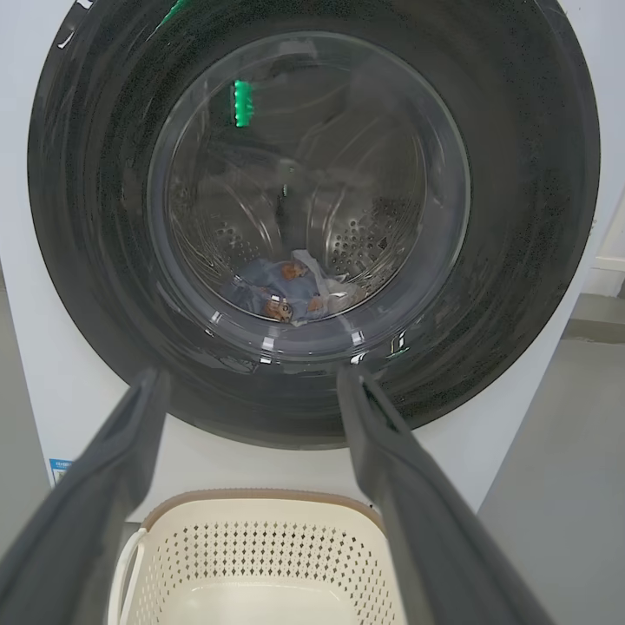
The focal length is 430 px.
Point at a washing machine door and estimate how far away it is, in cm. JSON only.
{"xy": [92, 218], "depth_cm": 37.4}
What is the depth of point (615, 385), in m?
1.038
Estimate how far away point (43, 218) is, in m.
0.364
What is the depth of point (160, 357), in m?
0.423
